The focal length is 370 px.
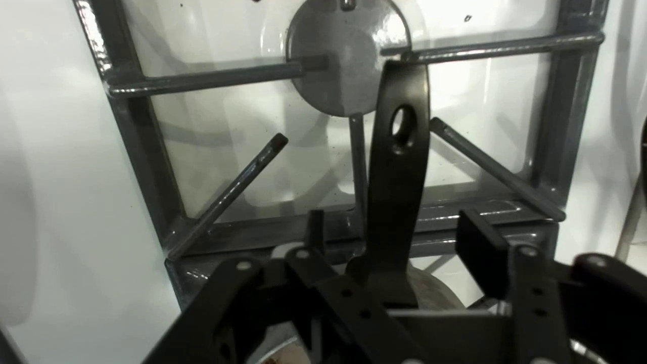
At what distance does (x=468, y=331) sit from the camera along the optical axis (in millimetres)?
90

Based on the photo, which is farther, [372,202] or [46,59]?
[46,59]

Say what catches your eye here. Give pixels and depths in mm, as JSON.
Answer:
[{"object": "handle", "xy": [397, 177], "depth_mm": 141}]

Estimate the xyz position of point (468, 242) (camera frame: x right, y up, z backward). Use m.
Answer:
(0.058, -0.024, -0.152)

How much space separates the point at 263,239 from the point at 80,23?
0.154 m

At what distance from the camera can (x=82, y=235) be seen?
0.245 metres

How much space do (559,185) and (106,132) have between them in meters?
0.276

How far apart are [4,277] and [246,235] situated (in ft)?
0.578

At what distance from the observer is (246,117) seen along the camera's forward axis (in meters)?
0.236

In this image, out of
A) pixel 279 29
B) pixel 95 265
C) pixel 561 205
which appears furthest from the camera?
pixel 95 265

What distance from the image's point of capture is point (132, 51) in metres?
0.200

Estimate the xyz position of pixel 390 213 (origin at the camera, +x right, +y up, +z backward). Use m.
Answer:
(0.026, -0.012, -0.150)

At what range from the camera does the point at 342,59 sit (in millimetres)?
194

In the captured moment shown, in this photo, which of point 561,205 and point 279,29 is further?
point 561,205

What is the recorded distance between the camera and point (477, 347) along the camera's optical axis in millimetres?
85

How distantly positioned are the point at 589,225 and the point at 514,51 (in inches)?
5.93

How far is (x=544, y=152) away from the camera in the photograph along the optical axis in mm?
234

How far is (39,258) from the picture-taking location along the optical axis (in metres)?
0.252
